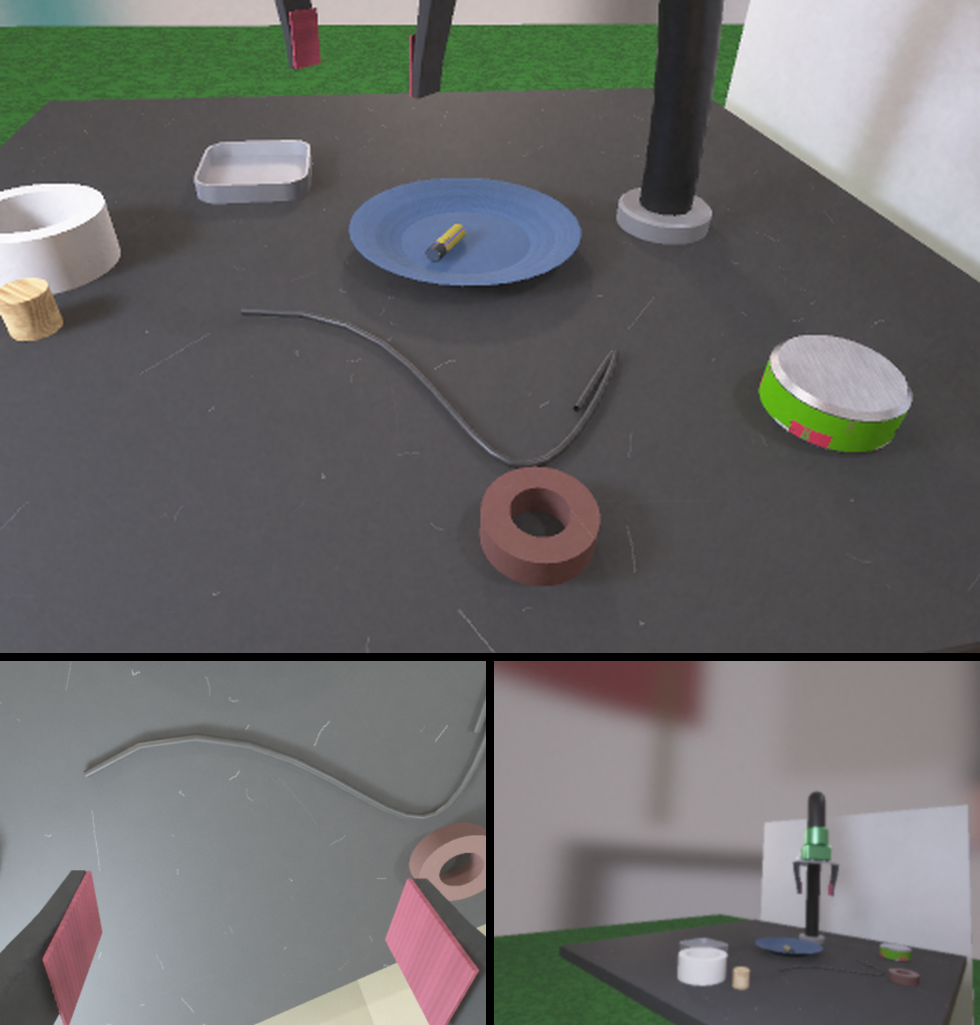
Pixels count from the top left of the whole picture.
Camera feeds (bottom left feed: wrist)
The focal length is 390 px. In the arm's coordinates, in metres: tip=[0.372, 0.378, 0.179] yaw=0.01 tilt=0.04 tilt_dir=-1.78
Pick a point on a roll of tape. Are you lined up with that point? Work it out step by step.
Roll of tape: at (445, 848)
Going straight down, the gripper lands at: (232, 723)
Offset right in the picture ≈ 0.162 m
Offset up in the picture ≈ -0.081 m
Picture right, in the arm's axes = (cos(yaw), sin(yaw)) = (cos(0.01), sin(0.01)) = (1.000, 0.010)
Picture up, in the arm's axes = (-sin(yaw), cos(yaw)) = (-0.010, 1.000)
Move = offset right × picture right + offset up × picture up = 0.162 × (1.000, 0.010) + (-0.081) × (-0.010, 1.000) = (0.163, -0.079) m
Target = tip + move = (0.372, 0.378) + (0.163, -0.079) = (0.535, 0.299) m
Length of the move = √(0.163² + (-0.079)²) = 0.181 m
Lined up (within 0.02 m)? 0.181 ≥ 0.02, so no
